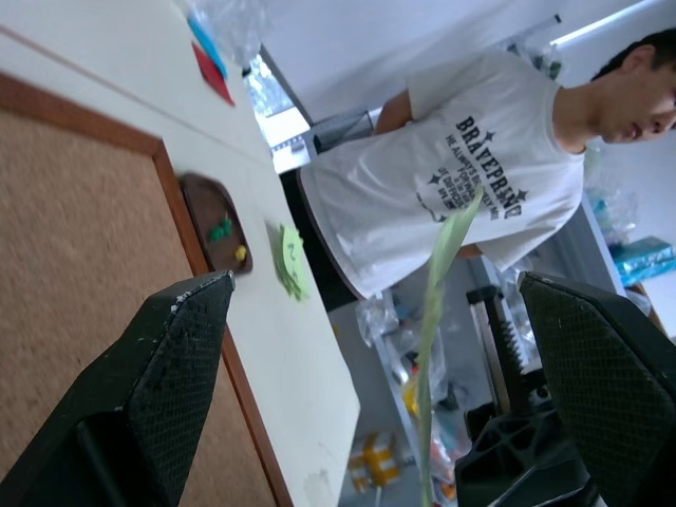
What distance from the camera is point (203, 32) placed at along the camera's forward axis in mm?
488

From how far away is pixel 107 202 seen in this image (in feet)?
0.692

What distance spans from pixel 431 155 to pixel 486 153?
0.112 metres

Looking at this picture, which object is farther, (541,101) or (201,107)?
(541,101)

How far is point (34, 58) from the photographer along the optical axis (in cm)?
21.8

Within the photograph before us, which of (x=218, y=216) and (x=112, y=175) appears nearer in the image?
(x=112, y=175)

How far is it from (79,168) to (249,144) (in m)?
0.374

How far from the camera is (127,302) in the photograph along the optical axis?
20.0 centimetres

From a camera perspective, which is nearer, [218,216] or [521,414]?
[521,414]

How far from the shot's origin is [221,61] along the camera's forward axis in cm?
52.1

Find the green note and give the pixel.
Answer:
(448, 245)

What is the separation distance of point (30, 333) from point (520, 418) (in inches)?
6.86

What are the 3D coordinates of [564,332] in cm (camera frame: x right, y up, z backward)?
(4.6, -1.5, -8.3)

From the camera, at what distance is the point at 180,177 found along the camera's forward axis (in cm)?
32.8

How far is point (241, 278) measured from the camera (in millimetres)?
374

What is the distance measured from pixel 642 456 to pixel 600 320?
0.021 meters

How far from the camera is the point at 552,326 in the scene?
89 millimetres

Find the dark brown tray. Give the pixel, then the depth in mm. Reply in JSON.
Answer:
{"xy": [199, 195], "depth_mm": 320}

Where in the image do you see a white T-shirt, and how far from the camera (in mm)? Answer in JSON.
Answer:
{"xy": [474, 157], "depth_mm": 856}

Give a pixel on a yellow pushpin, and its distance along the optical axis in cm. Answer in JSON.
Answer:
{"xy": [241, 254], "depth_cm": 36.0}

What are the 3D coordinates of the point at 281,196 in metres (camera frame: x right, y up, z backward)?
(-0.090, 0.095, -0.665)
